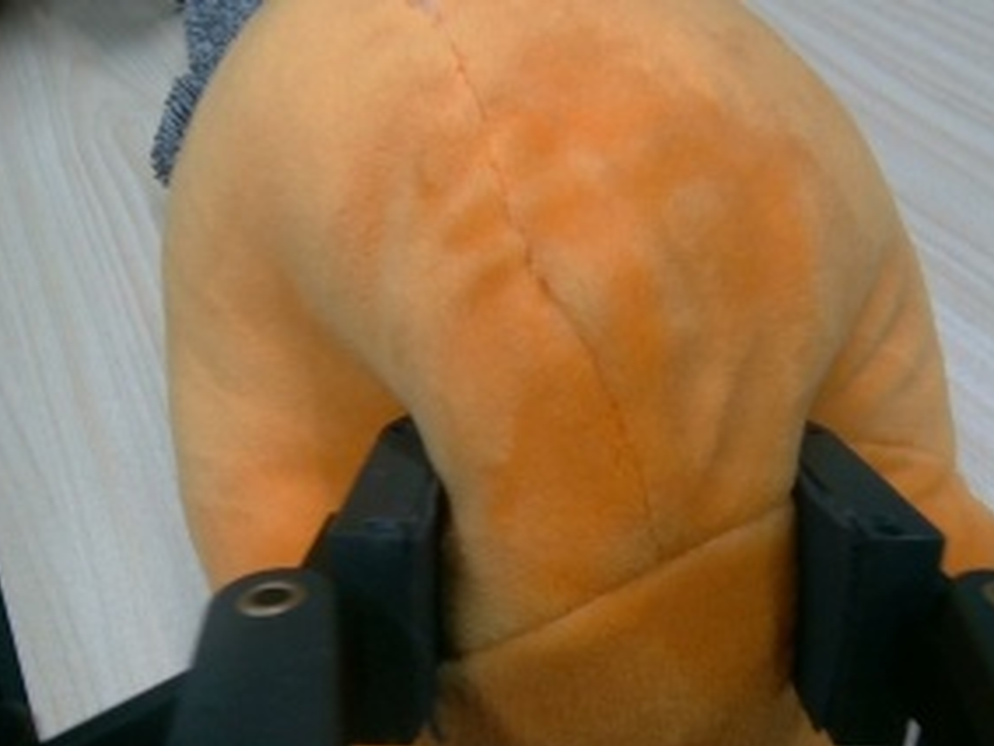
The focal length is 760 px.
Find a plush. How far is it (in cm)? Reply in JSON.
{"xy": [533, 232], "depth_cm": 7.6}
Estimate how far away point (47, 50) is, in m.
0.288
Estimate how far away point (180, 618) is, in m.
0.157
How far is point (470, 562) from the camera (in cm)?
7.9
